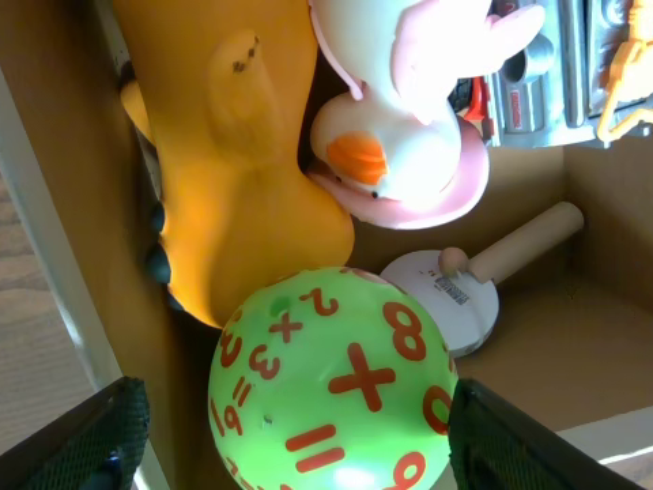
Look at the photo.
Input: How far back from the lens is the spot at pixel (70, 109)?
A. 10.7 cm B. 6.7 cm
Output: A. 10.7 cm
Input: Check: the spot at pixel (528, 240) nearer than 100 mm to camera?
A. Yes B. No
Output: B. No
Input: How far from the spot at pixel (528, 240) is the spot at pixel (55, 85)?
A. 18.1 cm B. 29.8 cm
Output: A. 18.1 cm
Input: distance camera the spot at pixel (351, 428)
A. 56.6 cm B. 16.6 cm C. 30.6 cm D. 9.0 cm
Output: D. 9.0 cm
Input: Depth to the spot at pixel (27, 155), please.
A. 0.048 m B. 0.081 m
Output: B. 0.081 m
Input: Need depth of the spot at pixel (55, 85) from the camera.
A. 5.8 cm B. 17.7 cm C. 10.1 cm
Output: C. 10.1 cm
